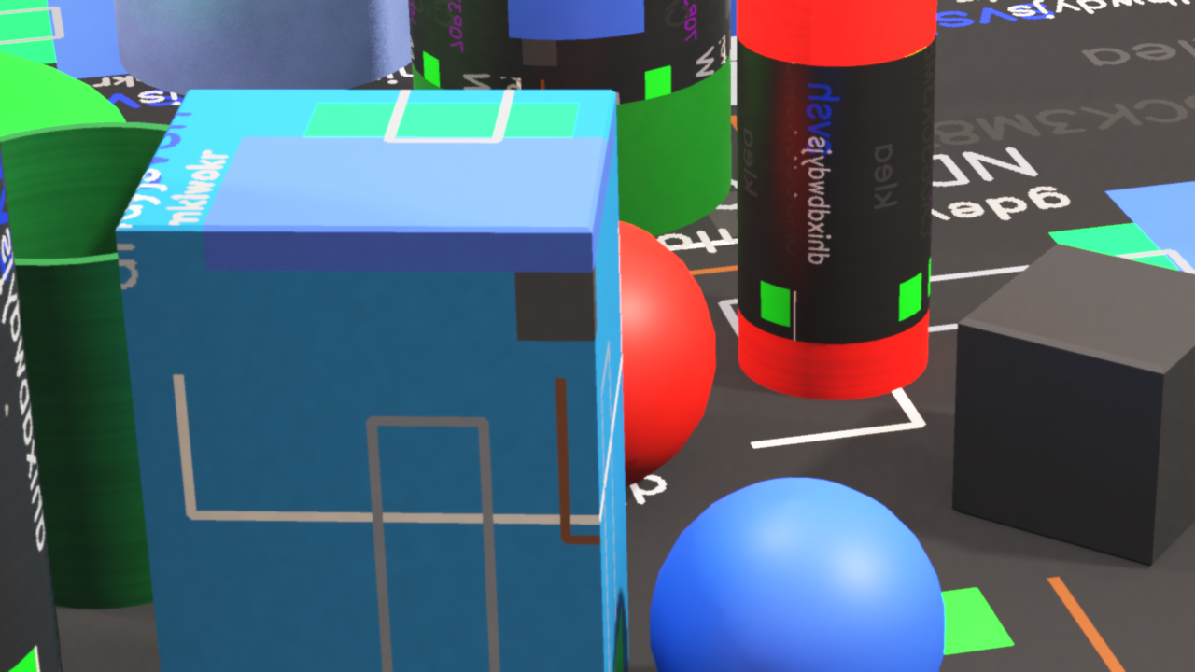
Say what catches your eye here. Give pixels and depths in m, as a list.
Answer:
- cube (1080, 404): 0.649 m

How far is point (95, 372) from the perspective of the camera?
61.8 centimetres

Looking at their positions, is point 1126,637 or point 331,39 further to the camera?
point 331,39

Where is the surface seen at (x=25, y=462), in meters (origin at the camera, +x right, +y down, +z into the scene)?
(-0.100, 0.022, 0.529)

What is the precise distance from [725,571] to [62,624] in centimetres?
16.2

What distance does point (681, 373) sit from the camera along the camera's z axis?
0.665 metres

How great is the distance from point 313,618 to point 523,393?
0.061m

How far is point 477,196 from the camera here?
525 millimetres

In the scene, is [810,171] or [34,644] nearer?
[34,644]

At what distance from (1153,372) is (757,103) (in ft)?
0.406

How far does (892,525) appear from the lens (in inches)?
22.57

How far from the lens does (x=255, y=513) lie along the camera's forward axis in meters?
0.540

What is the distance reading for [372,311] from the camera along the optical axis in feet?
1.710

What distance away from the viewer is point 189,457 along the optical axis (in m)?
0.536

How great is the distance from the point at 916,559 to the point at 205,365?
14.0cm

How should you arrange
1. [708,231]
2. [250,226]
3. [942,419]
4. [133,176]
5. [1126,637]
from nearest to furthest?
[250,226] < [1126,637] < [133,176] < [942,419] < [708,231]

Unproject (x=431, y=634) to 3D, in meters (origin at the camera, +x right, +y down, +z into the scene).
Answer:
(-0.030, 0.054, 0.549)

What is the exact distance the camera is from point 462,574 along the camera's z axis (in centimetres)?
54.3
